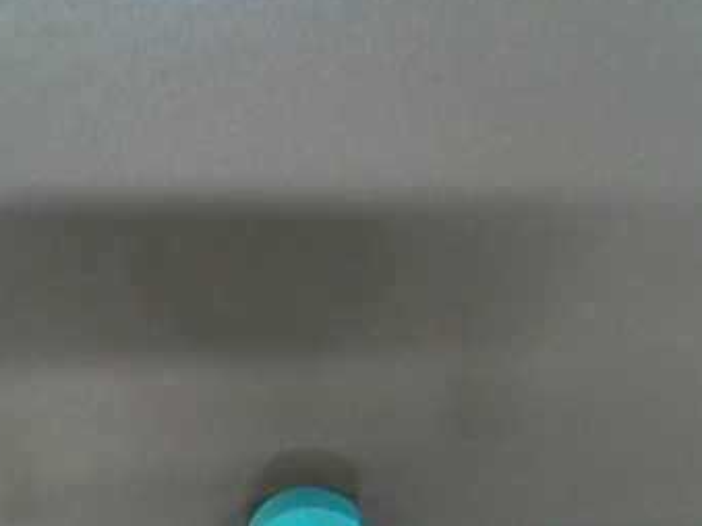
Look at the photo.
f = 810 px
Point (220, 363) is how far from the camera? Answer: Point (220, 363) sits about 15.0 centimeters away.
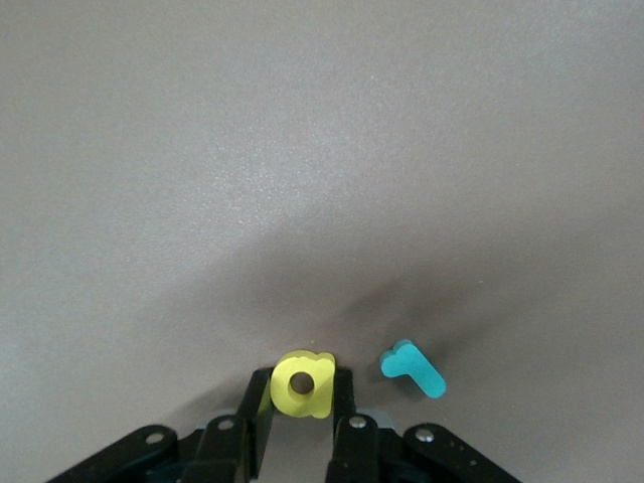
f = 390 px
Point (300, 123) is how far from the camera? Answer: Point (300, 123) sits about 15.2 centimeters away.
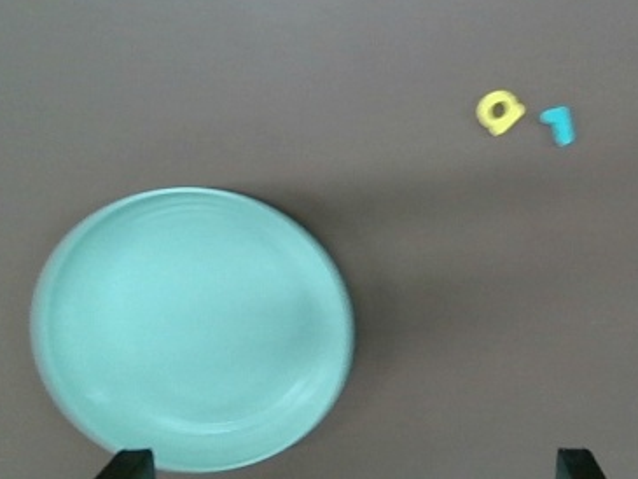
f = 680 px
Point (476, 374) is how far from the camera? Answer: Point (476, 374) sits about 47.9 centimeters away.
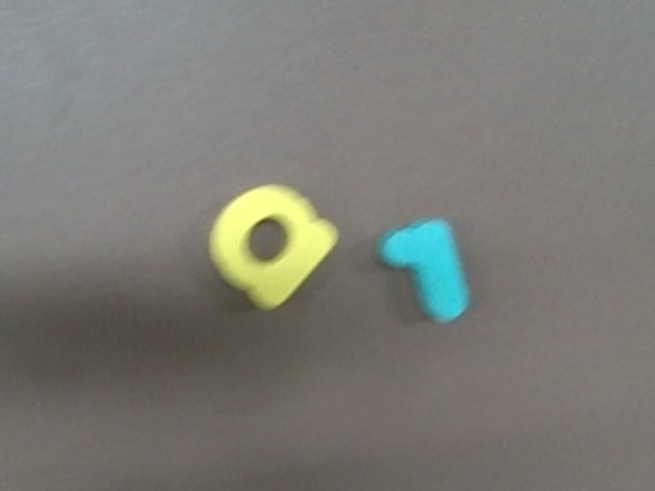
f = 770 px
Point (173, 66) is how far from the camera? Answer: Point (173, 66) sits about 17.5 centimeters away.
